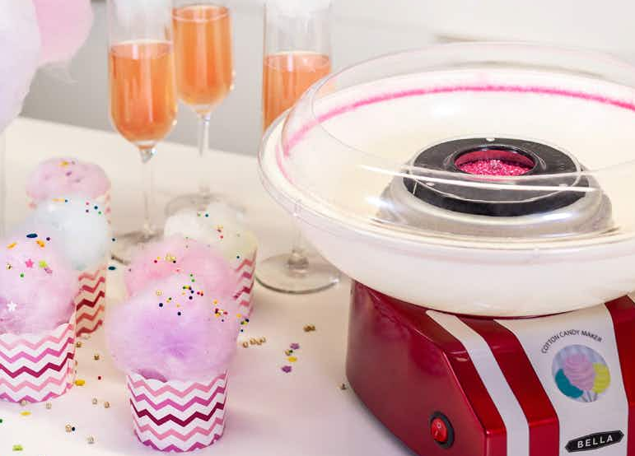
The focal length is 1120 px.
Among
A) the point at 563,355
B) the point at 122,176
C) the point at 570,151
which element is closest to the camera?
the point at 563,355

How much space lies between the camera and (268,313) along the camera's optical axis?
1.28m

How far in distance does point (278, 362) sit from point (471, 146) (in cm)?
31

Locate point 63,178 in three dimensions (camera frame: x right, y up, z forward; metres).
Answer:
(-0.30, 0.06, 1.32)

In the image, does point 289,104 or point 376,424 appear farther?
point 289,104

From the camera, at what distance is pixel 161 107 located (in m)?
1.35

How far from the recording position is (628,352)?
3.30 ft

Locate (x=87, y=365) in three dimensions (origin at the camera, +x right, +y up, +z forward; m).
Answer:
(-0.24, -0.14, 1.17)

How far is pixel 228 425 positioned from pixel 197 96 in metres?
0.52

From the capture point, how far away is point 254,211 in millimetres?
1541

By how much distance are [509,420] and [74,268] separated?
18.7 inches

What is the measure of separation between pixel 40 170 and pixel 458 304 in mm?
602

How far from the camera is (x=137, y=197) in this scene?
61.9 inches

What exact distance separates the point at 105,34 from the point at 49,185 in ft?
3.32

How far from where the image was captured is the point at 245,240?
4.08 ft

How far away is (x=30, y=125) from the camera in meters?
1.78

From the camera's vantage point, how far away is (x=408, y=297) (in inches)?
38.6

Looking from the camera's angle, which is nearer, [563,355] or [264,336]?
[563,355]

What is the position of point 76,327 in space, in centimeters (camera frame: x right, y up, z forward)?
(-26, -11, 121)

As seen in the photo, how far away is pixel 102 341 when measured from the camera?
1220 millimetres

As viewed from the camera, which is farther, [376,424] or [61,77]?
[61,77]

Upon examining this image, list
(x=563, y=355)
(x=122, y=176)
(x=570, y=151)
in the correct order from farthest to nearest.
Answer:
(x=122, y=176), (x=570, y=151), (x=563, y=355)

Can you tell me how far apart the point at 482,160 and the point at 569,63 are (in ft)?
0.69
